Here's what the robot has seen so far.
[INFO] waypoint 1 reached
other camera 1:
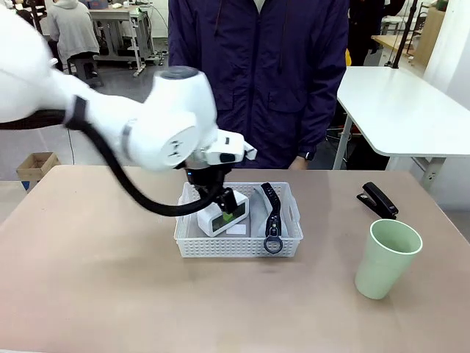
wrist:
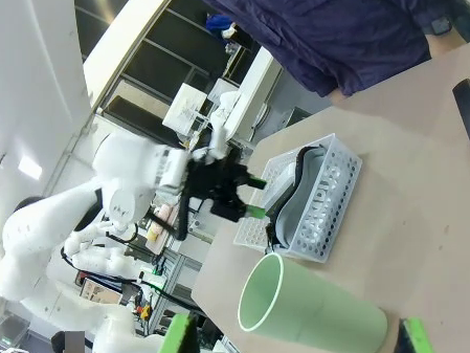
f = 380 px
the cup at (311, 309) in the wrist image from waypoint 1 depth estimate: 0.35 meters.
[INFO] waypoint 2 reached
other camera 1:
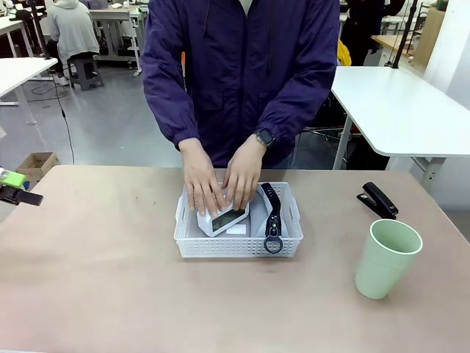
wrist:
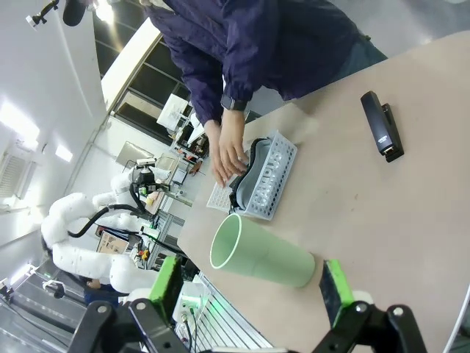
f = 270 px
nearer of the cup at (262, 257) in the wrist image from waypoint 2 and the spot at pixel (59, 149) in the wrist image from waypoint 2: The cup at (262, 257) in the wrist image from waypoint 2.
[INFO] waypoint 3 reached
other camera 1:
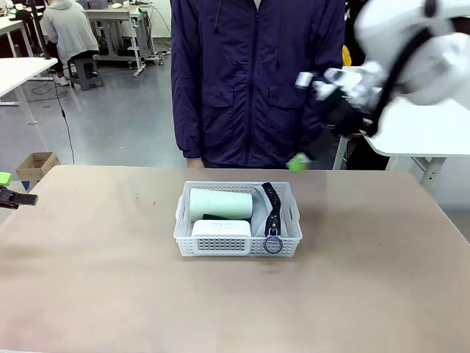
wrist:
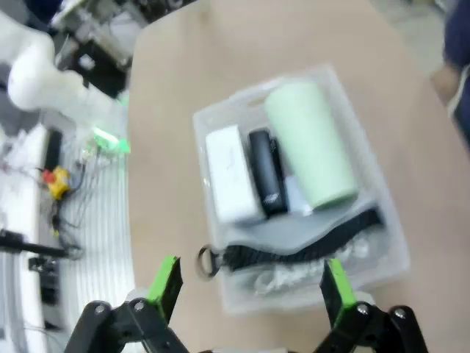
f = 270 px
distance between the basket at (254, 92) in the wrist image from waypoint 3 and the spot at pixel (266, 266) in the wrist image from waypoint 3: 0.24 meters.
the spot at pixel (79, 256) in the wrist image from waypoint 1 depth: 2.29 meters.
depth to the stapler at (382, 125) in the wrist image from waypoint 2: 0.35 meters.
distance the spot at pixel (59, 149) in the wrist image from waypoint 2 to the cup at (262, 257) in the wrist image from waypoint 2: 4.37 meters.
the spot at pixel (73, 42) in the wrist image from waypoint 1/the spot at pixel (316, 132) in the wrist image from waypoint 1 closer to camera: The spot at pixel (316, 132) in the wrist image from waypoint 1.
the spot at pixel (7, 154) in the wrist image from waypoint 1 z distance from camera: 3.33 meters.
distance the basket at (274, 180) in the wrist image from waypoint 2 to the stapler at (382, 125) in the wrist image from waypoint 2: 0.30 meters.
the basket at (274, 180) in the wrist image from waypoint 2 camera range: 0.61 meters.
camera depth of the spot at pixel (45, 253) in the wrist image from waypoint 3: 0.51 meters.
